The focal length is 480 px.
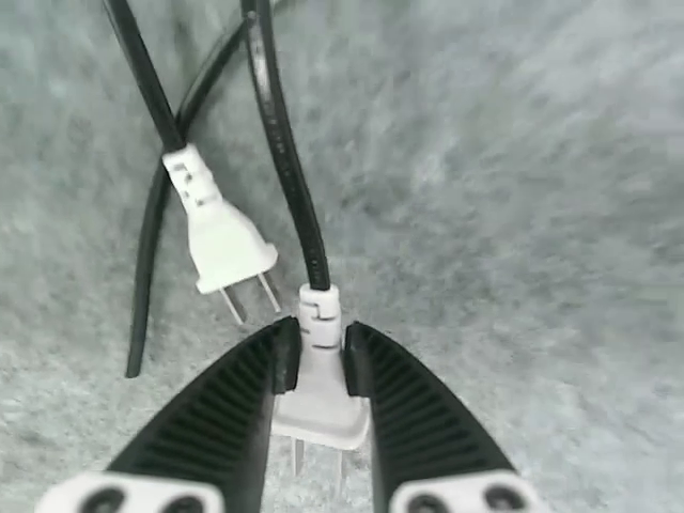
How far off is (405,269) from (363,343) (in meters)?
0.04

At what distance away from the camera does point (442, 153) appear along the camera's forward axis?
13.5 cm

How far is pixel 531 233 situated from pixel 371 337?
5.9 centimetres

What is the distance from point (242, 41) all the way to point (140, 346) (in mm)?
107

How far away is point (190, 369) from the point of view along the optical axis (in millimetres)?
174

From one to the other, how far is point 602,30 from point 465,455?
10.7cm

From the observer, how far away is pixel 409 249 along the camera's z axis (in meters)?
0.15

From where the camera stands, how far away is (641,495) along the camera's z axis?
0.19 metres

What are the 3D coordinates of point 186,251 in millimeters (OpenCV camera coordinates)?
(-53, -2, 154)

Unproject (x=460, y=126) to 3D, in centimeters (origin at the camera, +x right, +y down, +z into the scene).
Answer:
(3.0, -3.6, 13.2)

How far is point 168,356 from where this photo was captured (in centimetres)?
17.2

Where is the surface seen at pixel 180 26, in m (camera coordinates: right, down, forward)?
(-0.044, -0.060, 0.125)

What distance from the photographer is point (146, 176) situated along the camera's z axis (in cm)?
14.4

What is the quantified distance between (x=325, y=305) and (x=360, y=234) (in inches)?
1.30

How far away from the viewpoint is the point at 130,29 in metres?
0.12

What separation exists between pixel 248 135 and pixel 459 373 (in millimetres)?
106

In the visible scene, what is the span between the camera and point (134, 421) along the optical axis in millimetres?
186

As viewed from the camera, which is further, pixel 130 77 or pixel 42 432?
pixel 42 432

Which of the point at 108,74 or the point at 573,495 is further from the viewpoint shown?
the point at 573,495

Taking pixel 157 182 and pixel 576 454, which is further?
pixel 576 454

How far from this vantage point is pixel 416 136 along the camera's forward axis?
0.439 ft
